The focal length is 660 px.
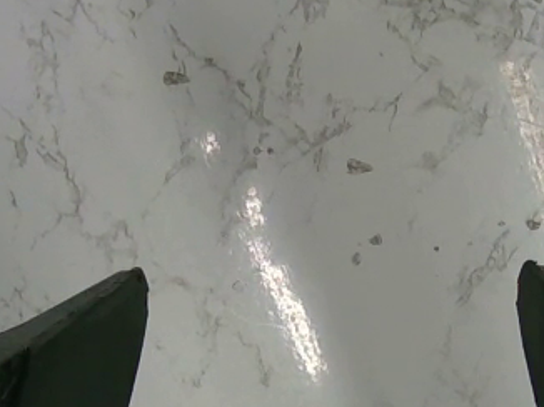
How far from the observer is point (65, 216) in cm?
29.1

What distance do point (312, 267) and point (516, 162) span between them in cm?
10.1

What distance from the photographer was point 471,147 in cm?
27.6

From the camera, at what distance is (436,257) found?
28.7 cm

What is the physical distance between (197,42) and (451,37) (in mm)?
106

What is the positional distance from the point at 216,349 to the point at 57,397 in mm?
198

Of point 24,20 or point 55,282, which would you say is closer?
point 24,20

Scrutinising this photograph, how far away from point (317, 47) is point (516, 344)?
0.16 meters

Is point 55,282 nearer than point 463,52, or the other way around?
point 463,52

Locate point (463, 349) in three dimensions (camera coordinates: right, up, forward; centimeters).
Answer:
(8.8, -6.7, 29.5)

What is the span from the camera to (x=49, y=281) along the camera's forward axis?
297 millimetres

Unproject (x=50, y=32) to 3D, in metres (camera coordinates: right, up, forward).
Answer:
(-0.090, 0.070, 0.276)

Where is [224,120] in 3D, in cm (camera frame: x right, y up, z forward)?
(-1.9, 3.5, 28.0)

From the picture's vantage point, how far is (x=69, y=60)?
278 millimetres

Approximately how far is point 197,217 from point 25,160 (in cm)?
7.6

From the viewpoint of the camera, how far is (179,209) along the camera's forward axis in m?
0.29

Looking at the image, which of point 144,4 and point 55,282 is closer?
point 144,4

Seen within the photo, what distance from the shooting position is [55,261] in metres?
0.30

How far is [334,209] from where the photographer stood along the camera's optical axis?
285 mm

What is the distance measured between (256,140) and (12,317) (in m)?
0.14

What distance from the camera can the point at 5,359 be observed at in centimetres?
9.5
